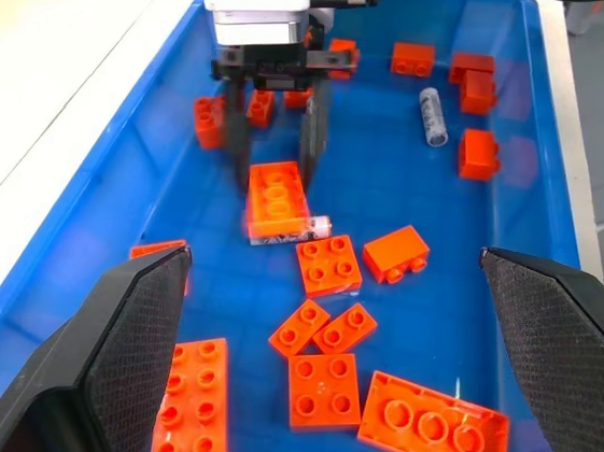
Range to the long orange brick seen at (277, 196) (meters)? About 0.242 m.
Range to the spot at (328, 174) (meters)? About 0.272 m.
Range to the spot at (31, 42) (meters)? About 0.378 m.
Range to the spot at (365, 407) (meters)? About 0.179 m.
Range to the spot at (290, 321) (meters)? About 0.210 m.
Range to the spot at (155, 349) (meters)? About 0.077 m.
